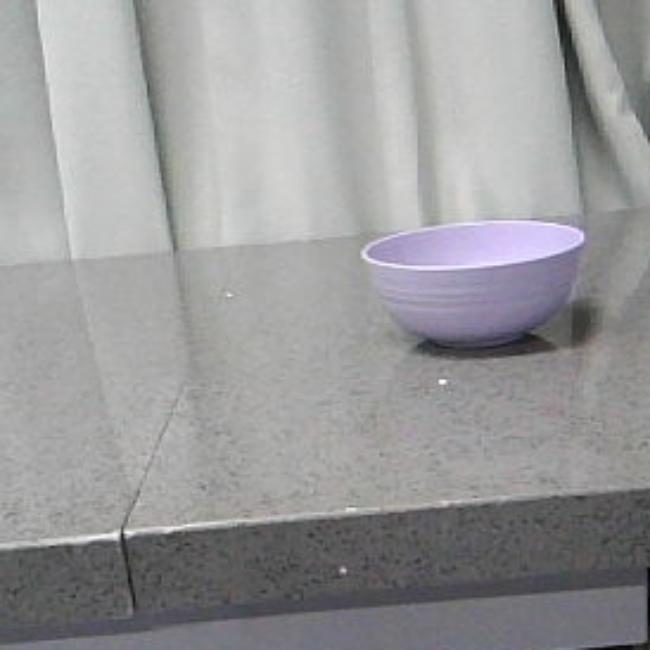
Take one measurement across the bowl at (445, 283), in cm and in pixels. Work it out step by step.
Real span ≈ 11.6 cm
Edges: (373, 283), (572, 283)
Span in pixels = 572 − 373 = 199 px
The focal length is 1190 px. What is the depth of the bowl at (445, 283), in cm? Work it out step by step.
Depth = focal length × real span / span in pixels = 1190 × 11.6 / 199 = 69.4 cm
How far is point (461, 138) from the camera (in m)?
1.10
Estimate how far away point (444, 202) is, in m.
1.12
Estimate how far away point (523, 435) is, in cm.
57.4
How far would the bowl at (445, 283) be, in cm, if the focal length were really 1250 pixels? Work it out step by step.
Depth = focal length × real span / span in pixels = 1250 × 11.6 / 199 = 72.9 cm
